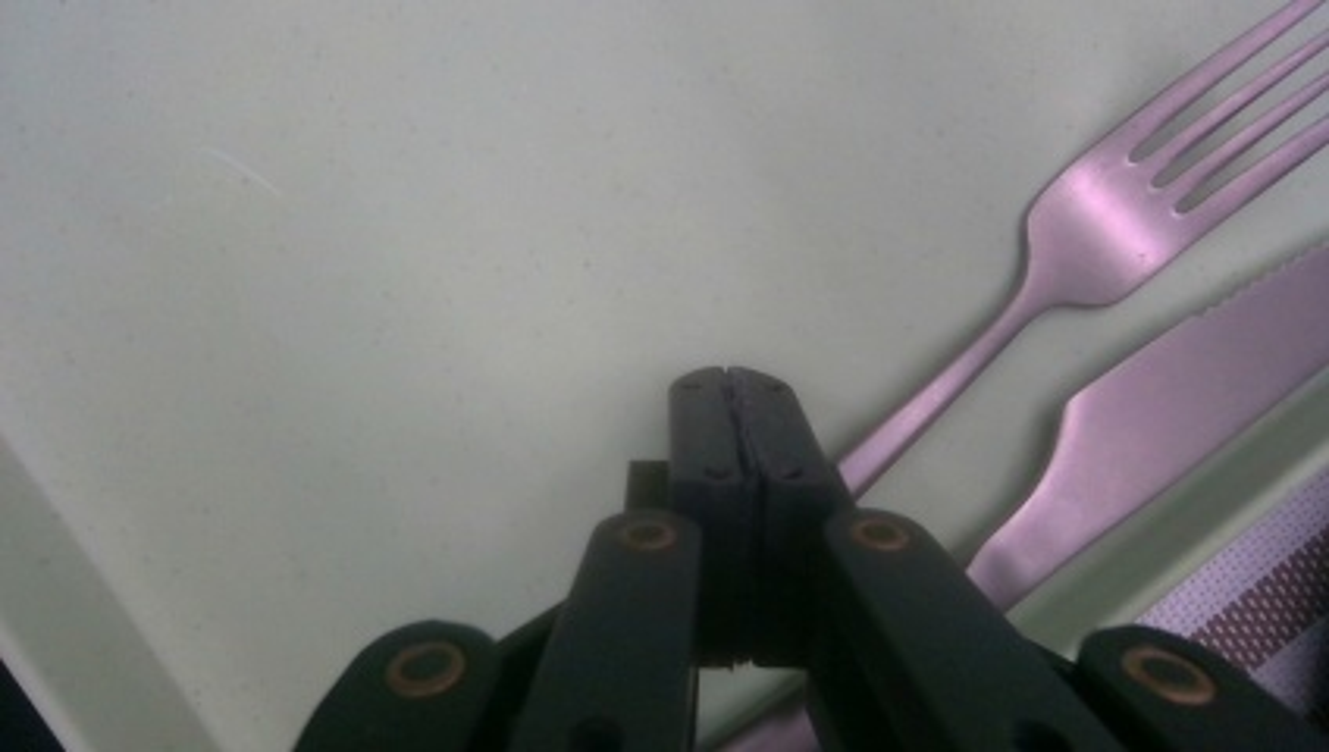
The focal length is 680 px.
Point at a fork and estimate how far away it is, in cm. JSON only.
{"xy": [1133, 202], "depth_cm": 11.7}
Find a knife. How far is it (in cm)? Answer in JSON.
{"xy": [1151, 418], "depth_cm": 11.1}
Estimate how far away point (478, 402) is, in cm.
11.3
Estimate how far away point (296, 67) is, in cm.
11.3
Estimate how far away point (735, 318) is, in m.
0.114
